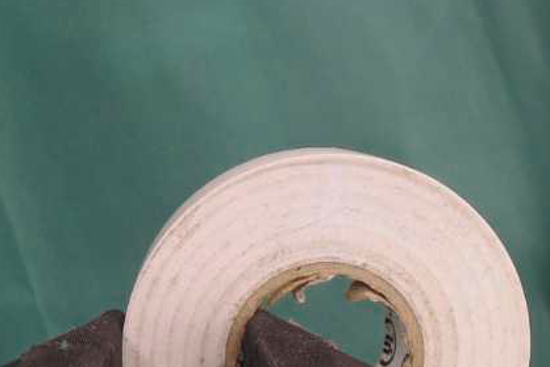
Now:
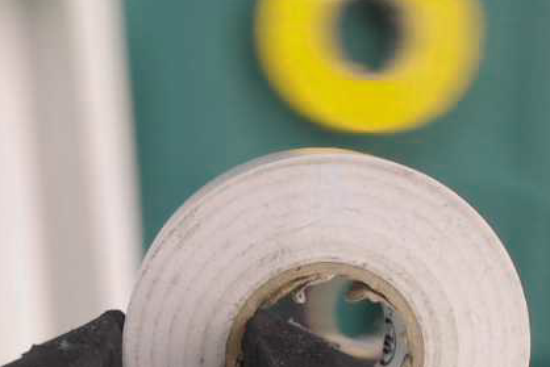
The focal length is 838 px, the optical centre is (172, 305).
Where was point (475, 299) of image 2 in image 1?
moved
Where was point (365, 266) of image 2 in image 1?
moved
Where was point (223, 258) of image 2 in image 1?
moved
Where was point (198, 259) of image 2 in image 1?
moved
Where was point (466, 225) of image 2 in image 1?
moved
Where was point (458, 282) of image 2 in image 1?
moved
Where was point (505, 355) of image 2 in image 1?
moved
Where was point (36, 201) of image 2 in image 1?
out of view
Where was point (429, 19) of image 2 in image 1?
out of view
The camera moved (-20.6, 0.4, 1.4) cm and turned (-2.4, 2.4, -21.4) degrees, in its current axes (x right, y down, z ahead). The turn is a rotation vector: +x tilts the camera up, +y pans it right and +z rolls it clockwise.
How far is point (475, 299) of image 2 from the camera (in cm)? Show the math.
Match in image 1: it moved, so can't triangulate
Depth by eye ≈ 14.4 cm
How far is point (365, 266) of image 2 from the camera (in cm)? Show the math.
Match in image 1: it moved, so can't triangulate
Depth by eye ≈ 14.2 cm
